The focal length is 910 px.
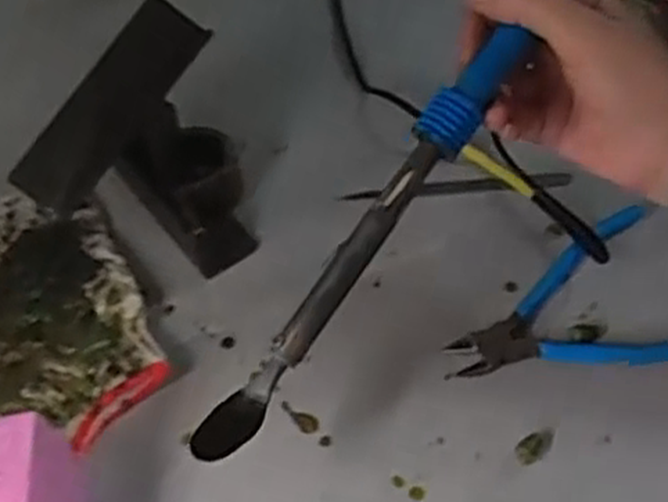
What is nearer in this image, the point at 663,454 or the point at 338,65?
the point at 663,454

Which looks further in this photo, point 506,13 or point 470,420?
point 470,420

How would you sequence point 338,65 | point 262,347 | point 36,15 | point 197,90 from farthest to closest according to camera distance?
point 36,15
point 338,65
point 197,90
point 262,347

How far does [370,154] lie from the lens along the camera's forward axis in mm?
603

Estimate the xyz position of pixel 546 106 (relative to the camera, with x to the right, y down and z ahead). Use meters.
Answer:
(0.106, -0.072, 0.449)

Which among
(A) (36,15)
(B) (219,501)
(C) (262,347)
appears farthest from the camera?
(A) (36,15)

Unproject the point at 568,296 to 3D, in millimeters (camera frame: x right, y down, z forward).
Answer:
(132, 25, 502)

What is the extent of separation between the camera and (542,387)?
0.468 metres

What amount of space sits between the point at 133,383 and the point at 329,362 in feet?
0.349

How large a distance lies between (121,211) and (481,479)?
0.298 metres

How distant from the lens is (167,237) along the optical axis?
577 millimetres

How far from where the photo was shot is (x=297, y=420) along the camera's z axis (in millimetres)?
482

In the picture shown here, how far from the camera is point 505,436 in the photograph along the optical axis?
45.8cm

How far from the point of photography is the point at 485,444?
0.457 metres

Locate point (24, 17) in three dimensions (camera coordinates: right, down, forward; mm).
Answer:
(-313, -236, 947)

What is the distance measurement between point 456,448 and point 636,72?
7.99 inches

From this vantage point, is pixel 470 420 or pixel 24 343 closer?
pixel 470 420

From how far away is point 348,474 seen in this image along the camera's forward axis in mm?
454

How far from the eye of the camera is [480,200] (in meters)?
0.559

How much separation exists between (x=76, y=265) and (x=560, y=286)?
29.0 cm

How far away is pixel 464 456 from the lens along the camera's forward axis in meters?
0.454

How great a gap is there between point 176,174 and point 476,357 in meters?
0.225

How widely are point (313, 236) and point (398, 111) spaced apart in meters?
0.110
